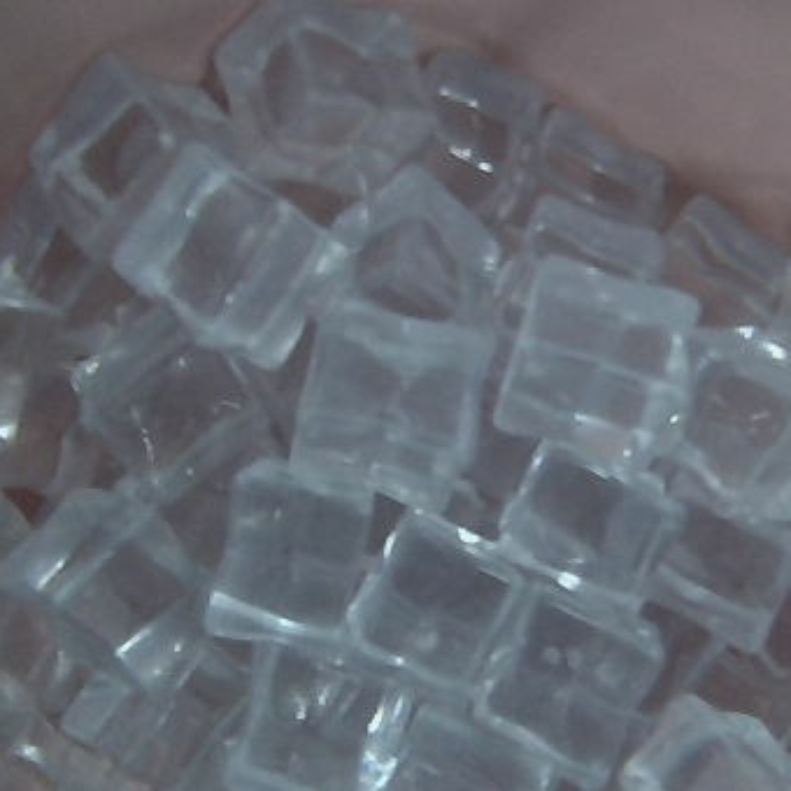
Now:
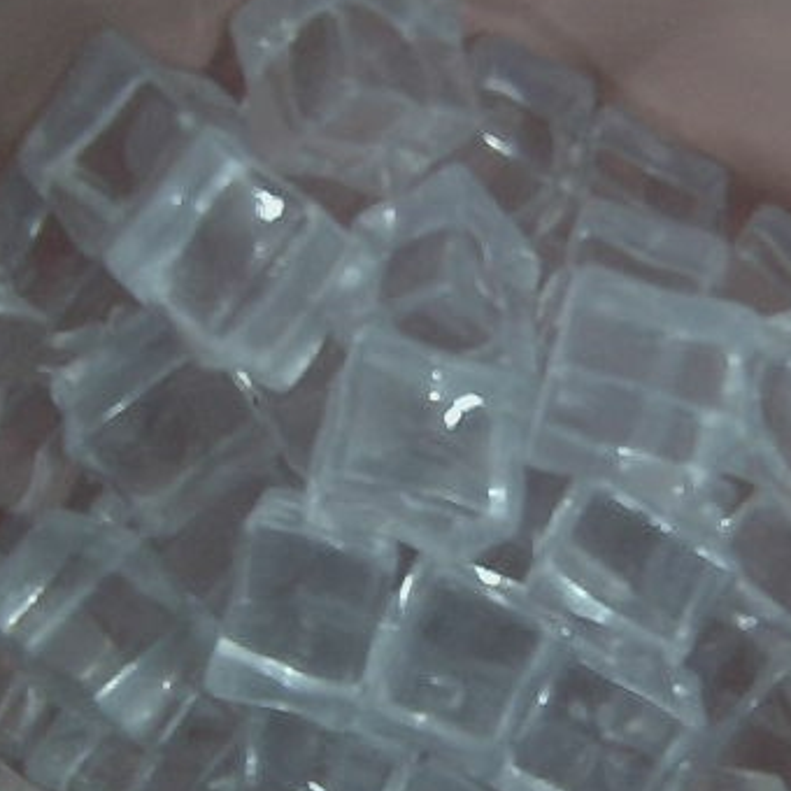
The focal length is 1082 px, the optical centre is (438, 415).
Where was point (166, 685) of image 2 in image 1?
[178, 647]
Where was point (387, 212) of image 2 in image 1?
[362, 212]
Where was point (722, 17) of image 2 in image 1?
[648, 31]
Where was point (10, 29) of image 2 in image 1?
[23, 62]
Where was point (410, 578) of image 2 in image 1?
[392, 535]
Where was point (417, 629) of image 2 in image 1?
[397, 577]
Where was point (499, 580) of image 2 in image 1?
[471, 535]
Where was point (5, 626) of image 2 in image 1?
[36, 587]
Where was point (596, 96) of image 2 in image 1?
[545, 100]
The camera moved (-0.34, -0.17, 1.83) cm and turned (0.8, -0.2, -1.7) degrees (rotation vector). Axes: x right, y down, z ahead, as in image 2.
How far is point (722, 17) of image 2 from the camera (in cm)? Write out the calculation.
Match in image 1: (648, 31)
Lens distortion: small
Without the rotation = (648, 31) rotated by (-0.8, 0.2, 1.7) degrees = (662, 54)
Parallax in x = 662 - 722 = -60 px
Pixels from centre = 662 - 438 = 224 px
Depth = (focal length * move right - pixels from centre * move ahead) / parallax = (1082 * (-0.34) - 224 * 1.83) / (-60) = (-367.88 - 409.92) / (-60) = -777.8 / (-60) = 13.0 cm
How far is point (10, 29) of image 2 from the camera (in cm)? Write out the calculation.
Match in image 1: (23, 62)
Lens distortion: small
Without the rotation = (23, 62) rotated by (-0.8, 0.2, 1.7) degrees = (40, 67)
Parallax in y = 67 - 29 = 38 px
Pixels from centre = 67 - 415 = -348 px
Depth = (focal length * move down - pixels from centre * move ahead) / parallax = (1082 * (-0.17) - (-348) * 1.83) / 38 = (-183.94 - (-636.84)) / 38 = 452.9 / 38 = 11.9 cm
